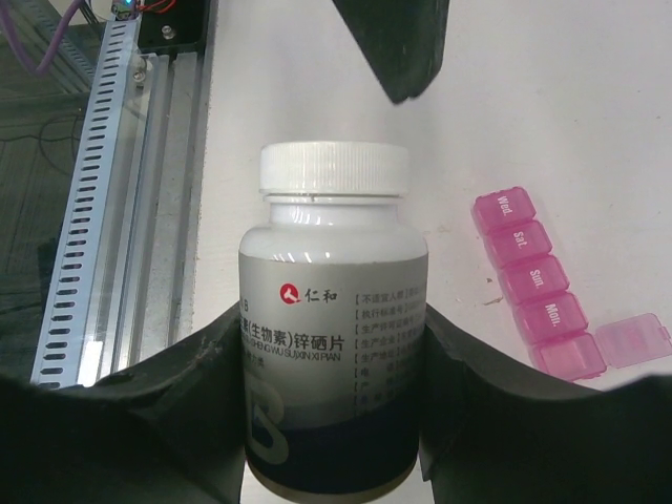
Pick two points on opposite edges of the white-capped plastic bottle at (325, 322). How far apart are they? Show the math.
Physical span: about 4.7 cm
Edge pixels: (240, 322), (424, 322)
Span in the image = 424 - 240 = 184 px
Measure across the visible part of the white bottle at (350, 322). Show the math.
Physical span: about 4.7 cm
Edge pixels: (240, 322), (424, 322)
Span in the image = 424 - 240 = 184 px
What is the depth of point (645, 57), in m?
0.36
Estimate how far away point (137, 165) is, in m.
0.38
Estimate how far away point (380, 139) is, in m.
0.36
